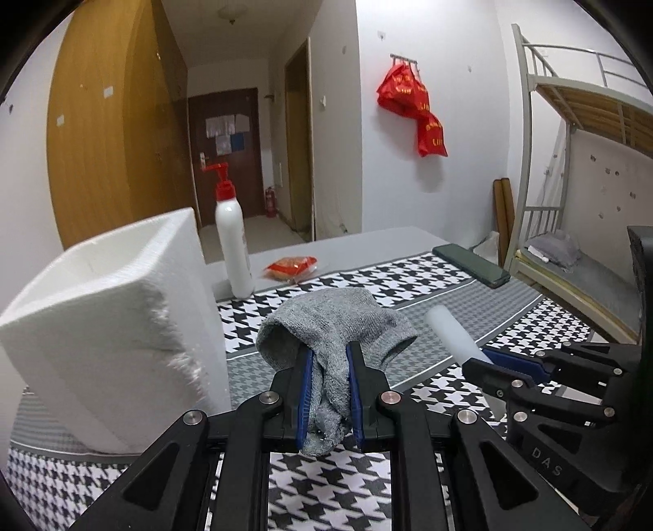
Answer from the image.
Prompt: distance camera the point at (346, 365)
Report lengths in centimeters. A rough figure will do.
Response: Somewhere near 10 centimetres.

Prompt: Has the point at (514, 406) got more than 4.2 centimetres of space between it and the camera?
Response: Yes.

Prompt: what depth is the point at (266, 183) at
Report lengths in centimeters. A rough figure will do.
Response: Somewhere near 352 centimetres.

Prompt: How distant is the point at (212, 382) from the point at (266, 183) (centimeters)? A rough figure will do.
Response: The distance is about 382 centimetres.

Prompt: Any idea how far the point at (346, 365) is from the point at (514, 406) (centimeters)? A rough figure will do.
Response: It's about 9 centimetres.

